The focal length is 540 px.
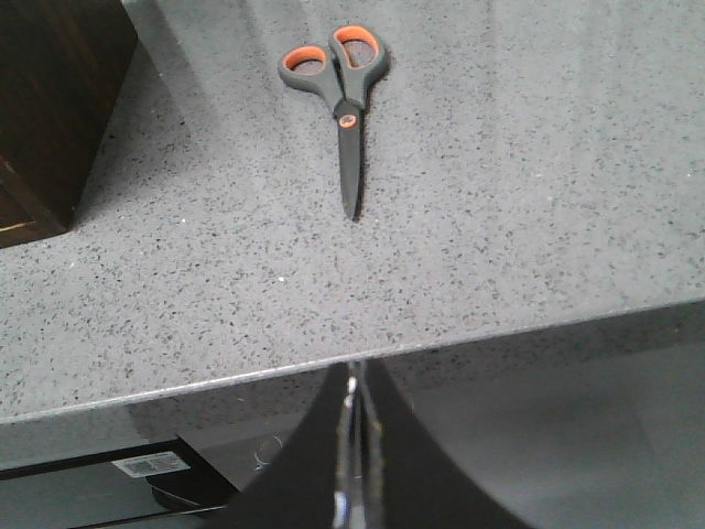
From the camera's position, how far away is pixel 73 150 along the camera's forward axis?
1.171 feet

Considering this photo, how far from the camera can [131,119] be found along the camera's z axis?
0.41 meters

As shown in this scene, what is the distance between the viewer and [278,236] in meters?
0.30

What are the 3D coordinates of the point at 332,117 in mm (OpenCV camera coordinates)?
(-16, -91, 361)

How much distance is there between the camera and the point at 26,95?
12.61 inches

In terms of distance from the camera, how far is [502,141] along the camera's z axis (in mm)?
311

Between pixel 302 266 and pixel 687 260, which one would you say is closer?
pixel 687 260

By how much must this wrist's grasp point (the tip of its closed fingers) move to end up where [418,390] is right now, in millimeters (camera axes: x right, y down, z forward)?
(29, 35, 144)

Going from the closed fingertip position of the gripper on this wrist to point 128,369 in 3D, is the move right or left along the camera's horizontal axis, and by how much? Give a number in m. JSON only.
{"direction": "left", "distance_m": 0.109}

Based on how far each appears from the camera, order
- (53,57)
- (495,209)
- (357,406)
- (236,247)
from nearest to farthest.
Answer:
(357,406)
(495,209)
(236,247)
(53,57)

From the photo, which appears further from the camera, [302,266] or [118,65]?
[118,65]

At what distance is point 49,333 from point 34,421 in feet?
0.16

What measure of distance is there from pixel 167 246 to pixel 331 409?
244 millimetres

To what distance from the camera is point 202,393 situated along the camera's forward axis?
0.811ft

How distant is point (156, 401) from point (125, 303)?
2.54 inches

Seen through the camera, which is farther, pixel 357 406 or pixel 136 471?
pixel 136 471

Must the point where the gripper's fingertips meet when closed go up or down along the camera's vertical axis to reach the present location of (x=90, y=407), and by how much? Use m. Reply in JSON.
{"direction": "down", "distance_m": 0.039}

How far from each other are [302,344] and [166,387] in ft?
0.21

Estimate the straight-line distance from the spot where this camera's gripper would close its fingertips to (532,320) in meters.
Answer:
0.14

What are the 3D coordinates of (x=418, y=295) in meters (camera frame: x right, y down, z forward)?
(0.029, 0.020, 0.252)

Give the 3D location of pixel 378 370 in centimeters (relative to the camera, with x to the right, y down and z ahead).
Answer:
(0.4, 2.3, 10.6)

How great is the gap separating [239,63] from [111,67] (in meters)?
0.10

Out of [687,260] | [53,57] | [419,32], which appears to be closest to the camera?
[687,260]

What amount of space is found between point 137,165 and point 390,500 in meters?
0.35

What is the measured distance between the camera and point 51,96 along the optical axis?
345 millimetres

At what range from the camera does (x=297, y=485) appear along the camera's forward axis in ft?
0.23

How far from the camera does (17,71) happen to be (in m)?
0.32
